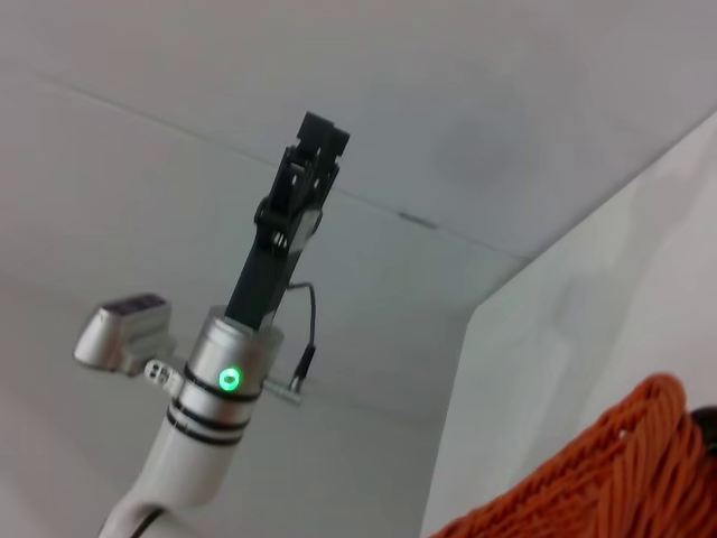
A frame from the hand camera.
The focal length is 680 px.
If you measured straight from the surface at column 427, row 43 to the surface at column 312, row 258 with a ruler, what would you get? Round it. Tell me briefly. Roughly 39 cm in a straight line.
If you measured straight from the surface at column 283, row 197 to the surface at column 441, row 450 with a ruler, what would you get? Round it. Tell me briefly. Roughly 48 cm in a straight line.
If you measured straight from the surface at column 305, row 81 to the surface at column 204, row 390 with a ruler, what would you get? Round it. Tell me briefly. Roughly 29 cm in a straight line.
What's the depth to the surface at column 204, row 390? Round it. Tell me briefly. 44 cm, roughly.
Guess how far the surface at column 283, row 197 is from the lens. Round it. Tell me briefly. It's 43 cm away.
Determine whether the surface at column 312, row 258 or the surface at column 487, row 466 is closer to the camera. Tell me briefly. The surface at column 487, row 466 is in front.
